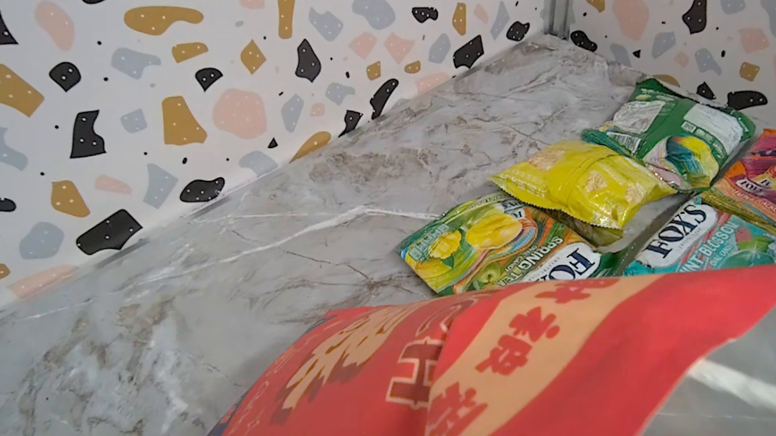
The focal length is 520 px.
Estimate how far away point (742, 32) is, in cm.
61.8
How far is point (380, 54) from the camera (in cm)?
64.2
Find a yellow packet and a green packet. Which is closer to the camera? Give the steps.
Yellow packet: at (581, 179), depth ≈ 47.0 cm
Green packet: at (685, 136), depth ≈ 52.1 cm
Comparison: 47.0 < 52.1
Answer: yellow packet
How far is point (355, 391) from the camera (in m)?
0.158
